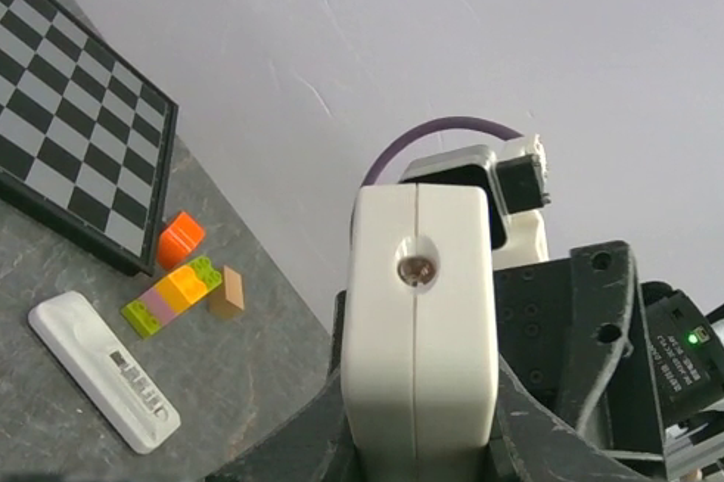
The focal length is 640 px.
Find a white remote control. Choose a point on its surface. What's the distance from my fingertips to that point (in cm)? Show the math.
Where the fingertips would meet: at (423, 356), depth ≈ 14.9 cm
White remote control: at (71, 329), depth ≈ 45.5 cm
Ahead = object depth − fingertip depth = 45.5 − 14.9 = 30.6 cm
Right of the fingertips ≈ -25.7 cm
Down from the fingertips ≈ 2.0 cm
Straight-line distance = √(ahead² + right² + down²) = √(30.6² + (-25.7)² + 2.0²) = 40.0 cm
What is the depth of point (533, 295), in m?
0.248
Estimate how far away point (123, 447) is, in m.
0.458
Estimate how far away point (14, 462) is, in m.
0.384
